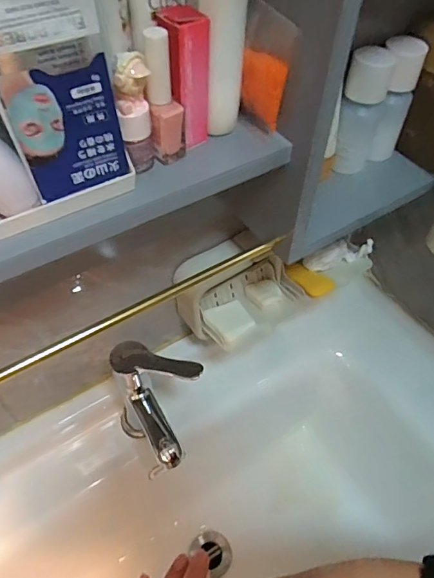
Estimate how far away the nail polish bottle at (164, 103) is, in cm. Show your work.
Edge pixels: (153, 26), (171, 163)
True span ≈ 9.7 cm
Span in pixels = √((171 - 153)² + (163 - 26)²) = 138 px
Focal length ≈ 460 px
Depth = focal length × true span / span in pixels = 460 × 9.7 / 138 = 32.3 cm
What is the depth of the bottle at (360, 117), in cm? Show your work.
Edge pixels: (377, 46), (344, 174)
True span ≈ 14.1 cm
Span in pixels = √((377 - 344)² + (174 - 46)²) = 132 px
Depth = focal length × true span / span in pixels = 460 × 14.1 / 132 = 49.1 cm
